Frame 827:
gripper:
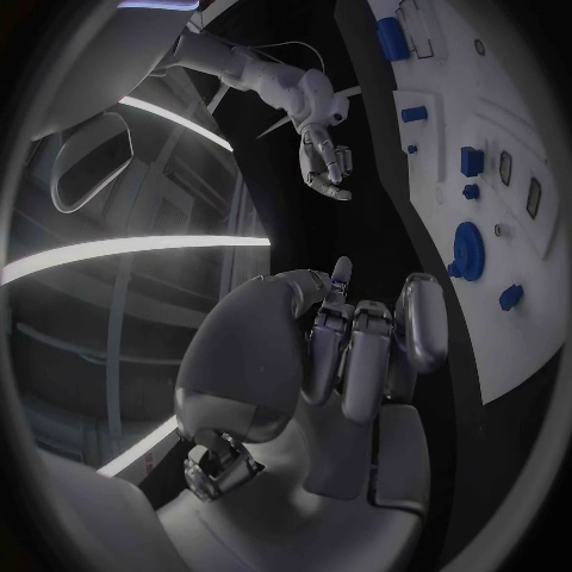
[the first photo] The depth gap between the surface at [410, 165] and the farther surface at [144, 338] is 141cm.
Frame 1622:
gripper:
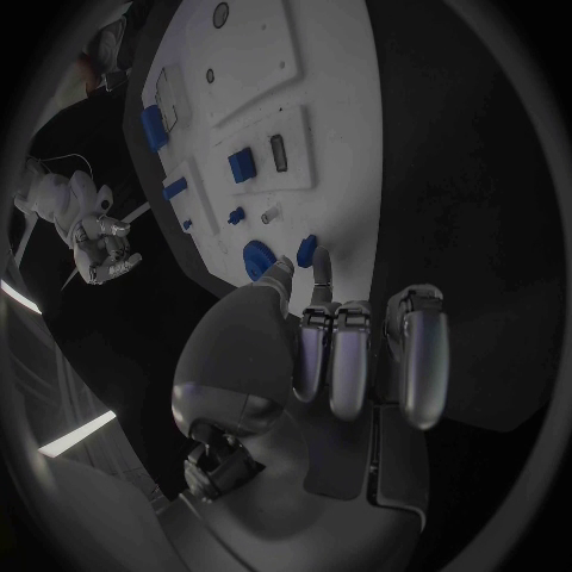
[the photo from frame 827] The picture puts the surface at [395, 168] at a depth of 36cm.
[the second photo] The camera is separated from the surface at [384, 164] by 9cm.
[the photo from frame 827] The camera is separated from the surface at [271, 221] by 172cm.
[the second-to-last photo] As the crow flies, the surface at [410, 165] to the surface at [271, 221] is 158cm.
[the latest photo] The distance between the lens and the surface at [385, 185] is 9cm.
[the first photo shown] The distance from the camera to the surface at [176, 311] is 205cm.
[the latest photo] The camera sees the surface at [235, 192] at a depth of 16cm.
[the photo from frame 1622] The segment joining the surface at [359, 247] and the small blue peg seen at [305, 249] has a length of 5cm.
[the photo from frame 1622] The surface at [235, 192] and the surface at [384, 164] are 14cm apart.
